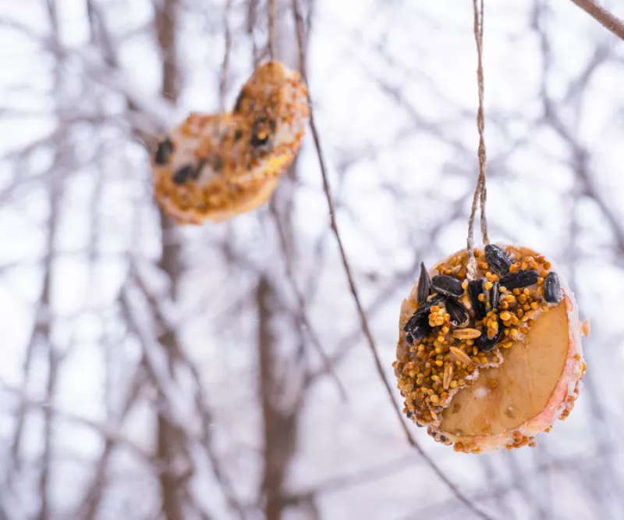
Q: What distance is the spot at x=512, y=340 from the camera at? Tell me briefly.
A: Approximately 0.257 m.
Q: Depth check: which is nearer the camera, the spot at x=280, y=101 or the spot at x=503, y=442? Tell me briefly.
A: It looks like the spot at x=503, y=442 is nearer.
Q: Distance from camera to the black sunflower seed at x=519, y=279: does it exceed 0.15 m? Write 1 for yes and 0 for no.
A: 1
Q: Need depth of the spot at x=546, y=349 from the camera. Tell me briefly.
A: The spot at x=546, y=349 sits about 0.255 m away.
